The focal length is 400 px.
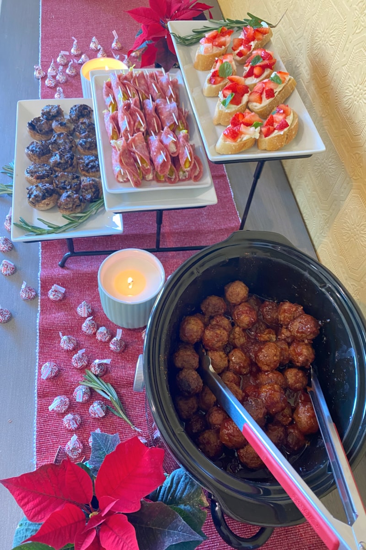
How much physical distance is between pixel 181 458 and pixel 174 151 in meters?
0.65

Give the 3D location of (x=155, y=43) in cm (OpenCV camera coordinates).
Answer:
(-8, -66, 114)

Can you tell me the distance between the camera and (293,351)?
73 centimetres

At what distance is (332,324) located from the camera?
0.69 meters

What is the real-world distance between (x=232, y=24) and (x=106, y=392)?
957 millimetres

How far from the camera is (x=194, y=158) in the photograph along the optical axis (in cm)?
91

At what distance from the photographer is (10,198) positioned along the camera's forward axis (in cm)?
111

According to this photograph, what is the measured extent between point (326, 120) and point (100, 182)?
1.83ft

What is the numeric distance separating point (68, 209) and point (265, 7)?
0.86 m

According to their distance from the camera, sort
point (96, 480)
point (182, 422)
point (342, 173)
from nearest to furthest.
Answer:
point (96, 480) → point (182, 422) → point (342, 173)

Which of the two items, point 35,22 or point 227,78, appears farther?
point 35,22

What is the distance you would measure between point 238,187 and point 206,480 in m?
0.90

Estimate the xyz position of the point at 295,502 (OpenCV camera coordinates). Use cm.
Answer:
(13, 27, 47)

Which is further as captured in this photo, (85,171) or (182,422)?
(85,171)

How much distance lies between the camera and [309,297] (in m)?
0.72

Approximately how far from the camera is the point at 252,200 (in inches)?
47.0

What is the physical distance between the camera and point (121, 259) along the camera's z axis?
2.91 feet

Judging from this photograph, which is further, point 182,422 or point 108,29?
point 108,29

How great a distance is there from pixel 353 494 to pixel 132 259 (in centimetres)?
59

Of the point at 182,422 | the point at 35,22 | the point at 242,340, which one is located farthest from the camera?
the point at 35,22

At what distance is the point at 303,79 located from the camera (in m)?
1.02

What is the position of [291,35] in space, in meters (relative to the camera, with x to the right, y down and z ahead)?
(0.29, -0.63, 1.05)

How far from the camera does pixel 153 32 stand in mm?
1111
